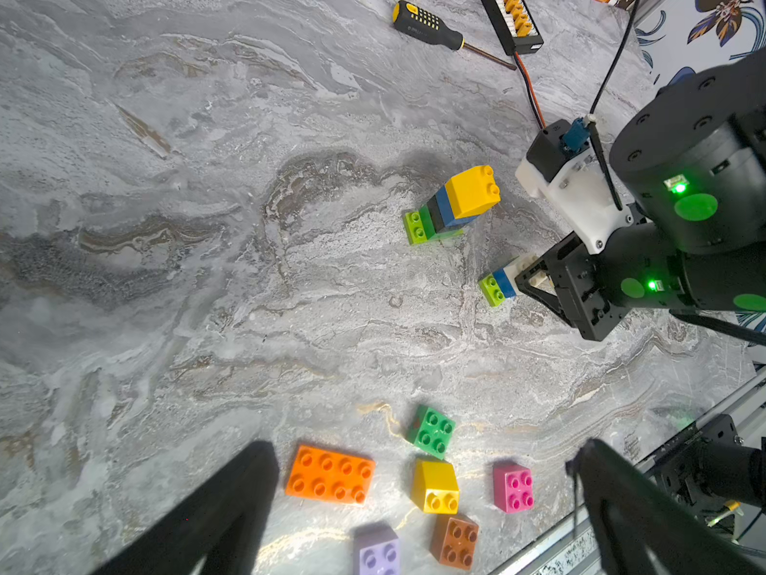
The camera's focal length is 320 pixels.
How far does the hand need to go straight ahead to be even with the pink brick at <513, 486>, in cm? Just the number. 12.6
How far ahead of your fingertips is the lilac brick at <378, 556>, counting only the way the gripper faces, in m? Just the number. 0.068
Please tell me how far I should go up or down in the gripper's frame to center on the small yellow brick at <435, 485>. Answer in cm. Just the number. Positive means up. -18.1
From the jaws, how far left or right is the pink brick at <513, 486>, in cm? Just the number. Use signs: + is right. +7.9
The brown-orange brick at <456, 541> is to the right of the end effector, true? yes
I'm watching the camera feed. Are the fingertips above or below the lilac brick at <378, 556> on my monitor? above
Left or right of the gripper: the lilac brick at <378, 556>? left
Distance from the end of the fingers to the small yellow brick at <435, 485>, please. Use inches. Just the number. 8.2
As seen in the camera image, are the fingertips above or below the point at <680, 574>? above
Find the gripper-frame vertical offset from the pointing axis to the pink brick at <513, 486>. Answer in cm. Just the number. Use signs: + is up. -21.6
